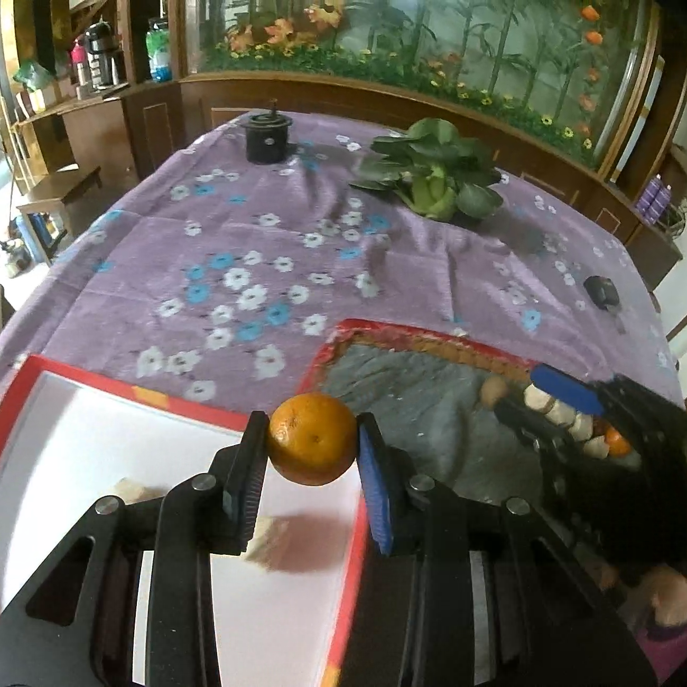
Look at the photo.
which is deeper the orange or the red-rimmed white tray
red-rimmed white tray

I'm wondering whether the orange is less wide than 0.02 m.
No

